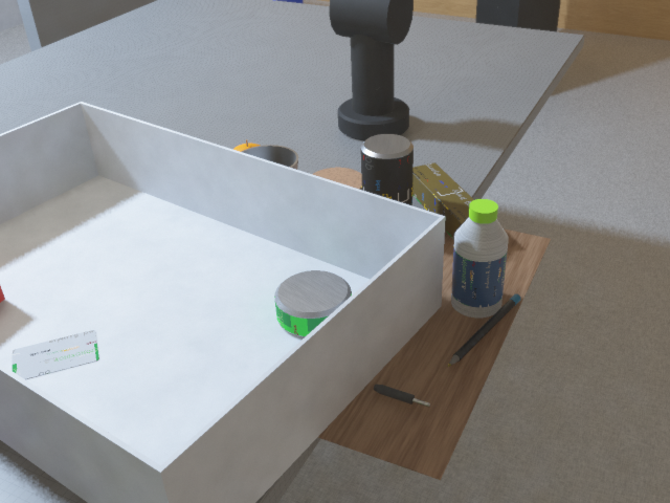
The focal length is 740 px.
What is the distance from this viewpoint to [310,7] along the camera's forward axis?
6.133 feet

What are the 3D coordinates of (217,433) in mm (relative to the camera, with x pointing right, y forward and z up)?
(-88, 553, -135)

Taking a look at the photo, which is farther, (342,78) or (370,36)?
(342,78)

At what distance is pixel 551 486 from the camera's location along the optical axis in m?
1.522

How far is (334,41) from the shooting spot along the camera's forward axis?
164.3 centimetres

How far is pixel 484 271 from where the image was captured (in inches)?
30.86

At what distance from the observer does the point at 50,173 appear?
1.071m

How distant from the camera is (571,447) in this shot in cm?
160.3

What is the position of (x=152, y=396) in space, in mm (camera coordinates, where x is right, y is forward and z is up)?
(-181, 738, -144)

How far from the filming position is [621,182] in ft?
8.427

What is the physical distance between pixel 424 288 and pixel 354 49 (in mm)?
524

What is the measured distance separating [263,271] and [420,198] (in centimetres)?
26.0

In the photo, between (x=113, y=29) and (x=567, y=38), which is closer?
(x=567, y=38)

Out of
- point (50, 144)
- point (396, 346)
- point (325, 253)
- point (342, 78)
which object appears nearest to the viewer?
point (396, 346)

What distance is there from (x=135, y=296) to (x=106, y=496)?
1.036 feet

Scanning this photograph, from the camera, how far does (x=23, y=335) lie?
0.827 m

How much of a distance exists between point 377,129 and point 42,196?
20.35 inches
